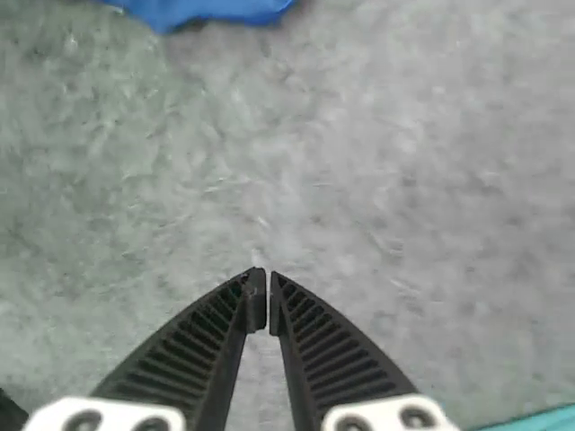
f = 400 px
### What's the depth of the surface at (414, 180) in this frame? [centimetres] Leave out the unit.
22.3

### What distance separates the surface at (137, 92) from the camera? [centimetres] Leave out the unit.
20.2

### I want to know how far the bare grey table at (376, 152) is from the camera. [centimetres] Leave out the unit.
21.7

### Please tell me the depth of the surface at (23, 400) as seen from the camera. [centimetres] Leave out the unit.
25.4

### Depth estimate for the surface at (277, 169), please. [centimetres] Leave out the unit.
21.7

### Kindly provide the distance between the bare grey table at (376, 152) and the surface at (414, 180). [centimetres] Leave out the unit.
2.7

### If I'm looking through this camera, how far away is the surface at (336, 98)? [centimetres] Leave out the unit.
20.8

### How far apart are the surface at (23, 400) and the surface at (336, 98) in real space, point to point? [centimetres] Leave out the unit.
26.6

